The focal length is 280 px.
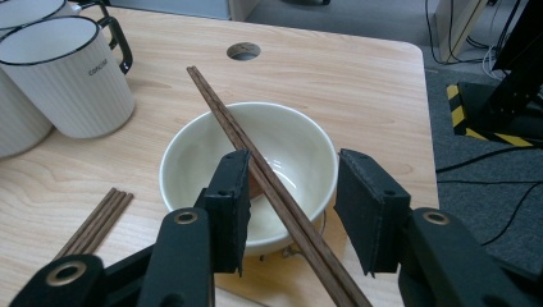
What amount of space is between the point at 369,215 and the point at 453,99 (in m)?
1.390

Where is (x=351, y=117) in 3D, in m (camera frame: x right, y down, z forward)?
(0.091, -0.041, 0.314)

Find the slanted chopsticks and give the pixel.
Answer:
(269, 186)

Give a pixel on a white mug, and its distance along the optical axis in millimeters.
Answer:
[63, 77], 240 millimeters

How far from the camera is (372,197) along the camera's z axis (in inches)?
2.96

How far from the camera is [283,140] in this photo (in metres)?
0.237

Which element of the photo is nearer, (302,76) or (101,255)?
(101,255)

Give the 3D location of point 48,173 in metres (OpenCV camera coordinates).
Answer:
(-0.221, 0.020, 0.273)

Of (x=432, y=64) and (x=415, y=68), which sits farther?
(x=432, y=64)

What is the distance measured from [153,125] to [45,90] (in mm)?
99

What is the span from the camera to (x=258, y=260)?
0.212 m

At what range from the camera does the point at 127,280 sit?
0.062 metres

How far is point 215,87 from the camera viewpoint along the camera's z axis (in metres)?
0.352

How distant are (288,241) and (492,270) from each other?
118 millimetres

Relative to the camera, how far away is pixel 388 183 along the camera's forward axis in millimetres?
77

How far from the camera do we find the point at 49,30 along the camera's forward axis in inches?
10.85

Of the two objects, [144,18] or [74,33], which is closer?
[74,33]

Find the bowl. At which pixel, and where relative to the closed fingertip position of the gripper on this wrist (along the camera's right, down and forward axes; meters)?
(186, 154), offset (-0.073, -0.006, 0.100)

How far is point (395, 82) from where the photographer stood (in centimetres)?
35.2

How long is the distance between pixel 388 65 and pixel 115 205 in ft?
1.191
